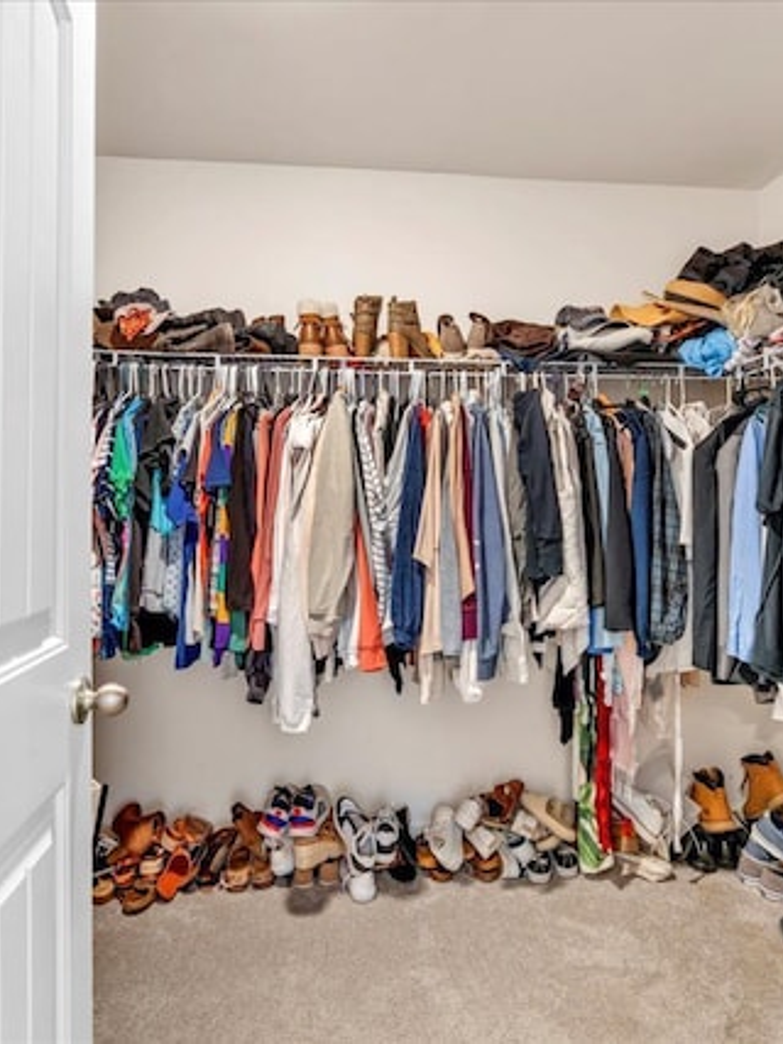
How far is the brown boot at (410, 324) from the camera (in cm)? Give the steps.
Opposite edges: (411, 300), (411, 358)
Physical size ~ 19.7 cm
Apparent size = 358 - 300 = 58 px
Focal length ~ 670 px
Distance from the camera = focal length * physical size / apparent size = 670 * 19.7 / 58 = 227.6 cm
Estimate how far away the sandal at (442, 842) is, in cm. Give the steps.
Opposite edges: (434, 809), (458, 871)
Physical size ~ 23.7 cm
Apparent size = sqrt((458 - 434)**2 + (871 - 809)**2) = 66 px
Distance from the camera = focal length * physical size / apparent size = 670 * 23.7 / 66 = 240.6 cm
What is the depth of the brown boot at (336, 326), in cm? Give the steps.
Opposite edges: (333, 302), (336, 357)
Physical size ~ 18.5 cm
Apparent size = sqrt((336 - 333)**2 + (357 - 302)**2) = 55 px
Distance from the camera = focal length * physical size / apparent size = 670 * 18.5 / 55 = 225.4 cm
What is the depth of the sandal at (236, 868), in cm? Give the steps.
Opposite edges: (241, 845), (233, 891)
Physical size ~ 15.8 cm
Apparent size = sqrt((241 - 233)**2 + (891 - 845)**2) = 47 px
Distance from the camera = focal length * physical size / apparent size = 670 * 15.8 / 47 = 225.2 cm
